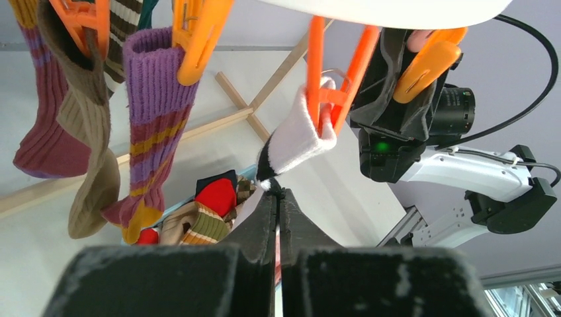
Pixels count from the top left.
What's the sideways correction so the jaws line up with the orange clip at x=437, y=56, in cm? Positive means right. 12.4
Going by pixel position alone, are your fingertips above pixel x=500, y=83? no
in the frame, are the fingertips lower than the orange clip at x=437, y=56 yes
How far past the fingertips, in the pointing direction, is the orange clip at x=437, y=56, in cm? 12.2
